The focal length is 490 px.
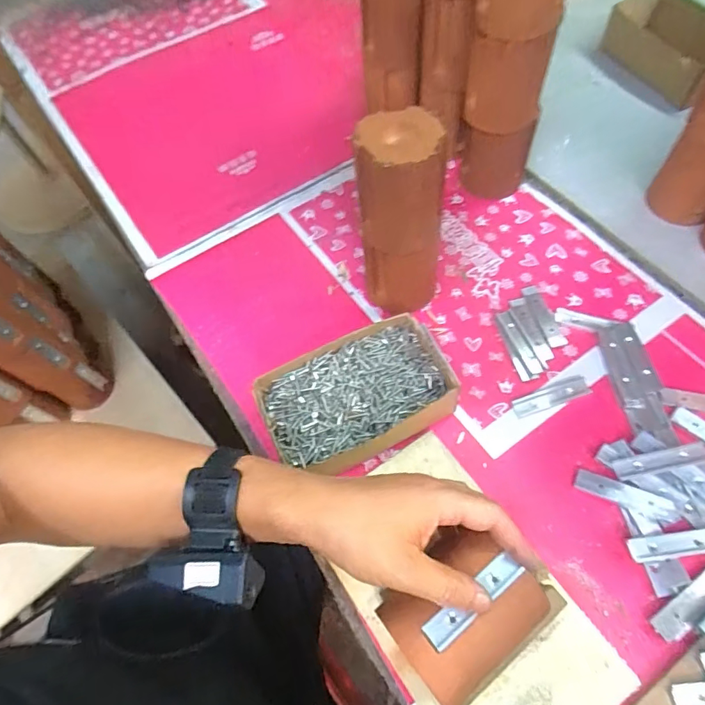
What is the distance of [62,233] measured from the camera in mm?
1467

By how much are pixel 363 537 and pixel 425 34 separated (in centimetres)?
53.0

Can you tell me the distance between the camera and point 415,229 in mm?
432

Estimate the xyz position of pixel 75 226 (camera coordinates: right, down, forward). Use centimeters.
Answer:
(-82.2, -37.2, 146.2)

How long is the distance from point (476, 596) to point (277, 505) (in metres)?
0.141

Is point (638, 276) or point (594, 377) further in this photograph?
point (638, 276)

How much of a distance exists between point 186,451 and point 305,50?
723 millimetres

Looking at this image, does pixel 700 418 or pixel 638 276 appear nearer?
pixel 700 418

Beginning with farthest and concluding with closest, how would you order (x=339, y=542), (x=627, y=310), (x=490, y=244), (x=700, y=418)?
(x=490, y=244) > (x=627, y=310) > (x=700, y=418) > (x=339, y=542)

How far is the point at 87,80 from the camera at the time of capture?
77.8 centimetres

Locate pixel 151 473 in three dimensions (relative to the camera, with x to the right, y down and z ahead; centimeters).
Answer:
(-13.7, 8.2, 33.3)

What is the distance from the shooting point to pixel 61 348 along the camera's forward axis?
0.725 m

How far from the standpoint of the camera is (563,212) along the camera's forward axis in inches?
22.99

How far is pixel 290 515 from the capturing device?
313 millimetres

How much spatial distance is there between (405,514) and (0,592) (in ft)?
2.085

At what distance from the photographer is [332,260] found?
591 mm

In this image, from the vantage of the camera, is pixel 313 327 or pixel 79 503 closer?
pixel 79 503

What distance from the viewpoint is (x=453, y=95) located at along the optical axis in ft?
1.879

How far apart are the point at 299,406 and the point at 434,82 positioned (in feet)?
1.364

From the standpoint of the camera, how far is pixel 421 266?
0.497 metres

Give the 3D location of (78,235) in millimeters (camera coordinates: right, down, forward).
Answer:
(-804, -342, 1445)

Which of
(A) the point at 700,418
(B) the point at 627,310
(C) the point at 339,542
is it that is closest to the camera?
(C) the point at 339,542

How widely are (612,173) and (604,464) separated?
38.1 cm
